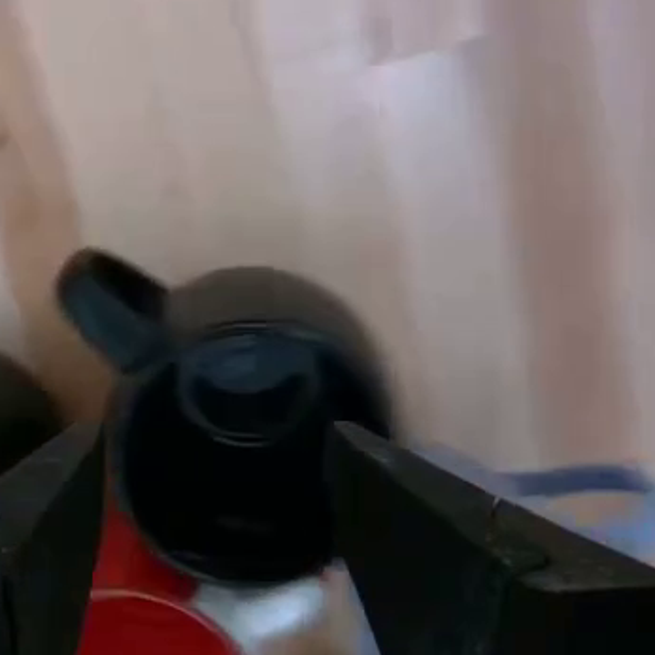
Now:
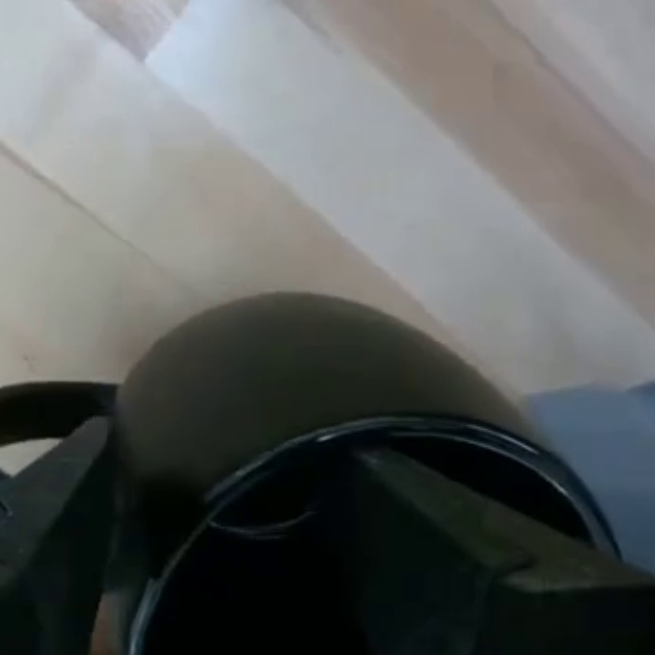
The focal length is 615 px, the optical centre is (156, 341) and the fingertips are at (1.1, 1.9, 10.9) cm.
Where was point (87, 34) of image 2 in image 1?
[348, 31]
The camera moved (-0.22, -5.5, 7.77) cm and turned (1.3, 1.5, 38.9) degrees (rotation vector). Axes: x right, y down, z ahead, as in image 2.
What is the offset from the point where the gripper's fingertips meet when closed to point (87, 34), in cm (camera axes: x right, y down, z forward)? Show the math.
Match in image 1: (348, 31)
Lens distortion: small, but the parallax is too slight for a reliable depth
Depth by eye ≈ 17.7 cm
Right of the camera = (x − centre x) × depth ÷ focal length = (87 − 156) × 17.7 ÷ 615 = -2.0 cm
Down from the camera = (y − centre y) × depth ÷ focal length = (34 − 341) × 17.7 ÷ 615 = -8.8 cm
Offset = (right, down, depth) − fingertips = (-2.0, -8.8, 17.7) − (1.1, 1.9, 10.9) = (-3.1, -10.7, 6.8) cm
Between the fingers? no
